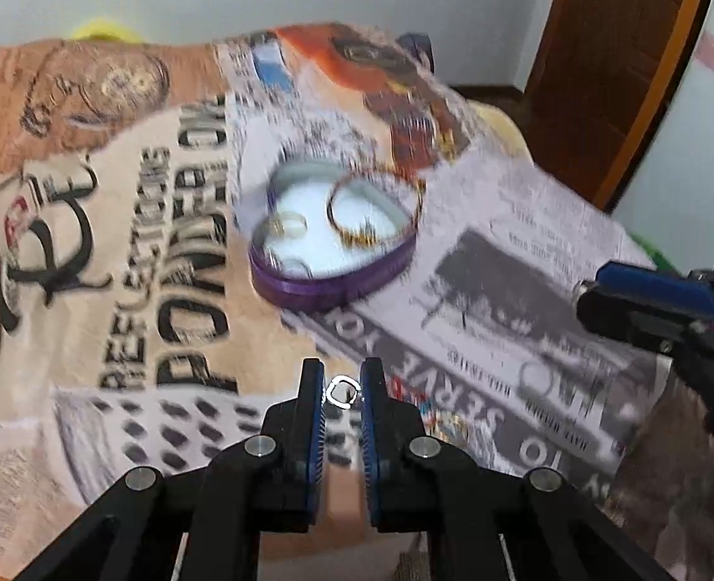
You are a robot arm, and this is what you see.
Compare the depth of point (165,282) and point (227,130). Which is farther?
It's point (227,130).

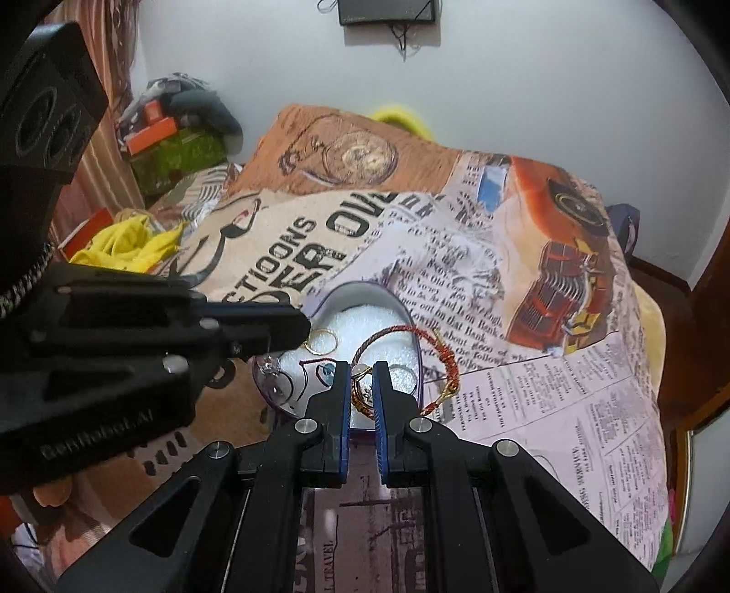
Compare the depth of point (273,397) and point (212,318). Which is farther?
It's point (273,397).

